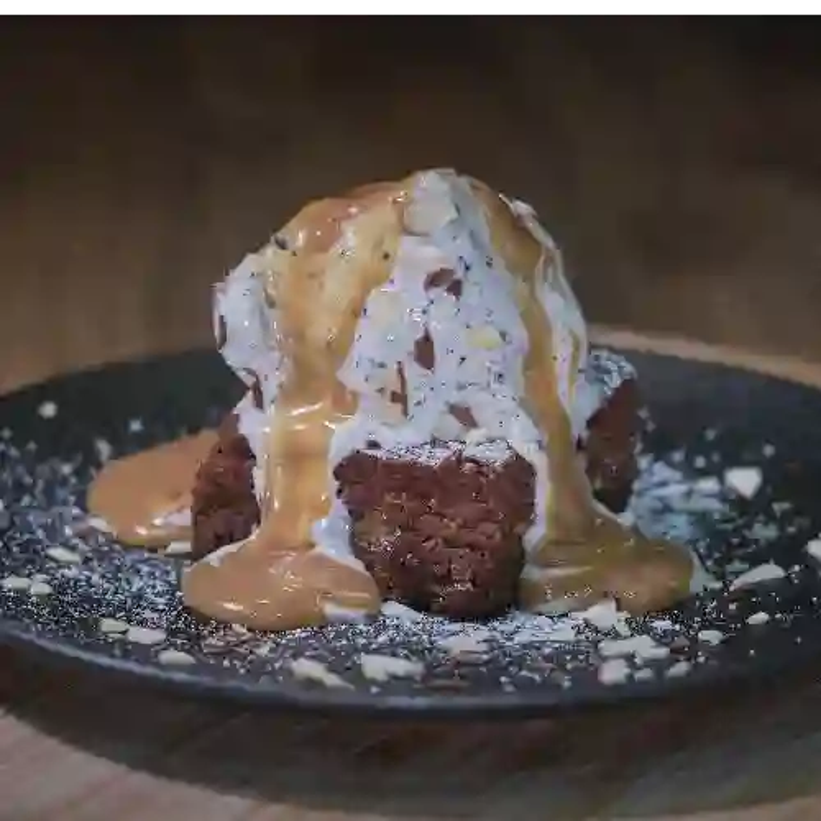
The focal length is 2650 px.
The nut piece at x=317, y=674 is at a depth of 18.0 inches.
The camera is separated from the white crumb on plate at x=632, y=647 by 18.8 inches.
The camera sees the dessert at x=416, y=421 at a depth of 20.6 inches.
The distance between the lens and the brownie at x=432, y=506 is 20.2 inches.
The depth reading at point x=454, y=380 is 20.6 inches.
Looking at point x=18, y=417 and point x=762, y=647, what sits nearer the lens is point x=762, y=647.
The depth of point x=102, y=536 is 21.8 inches.
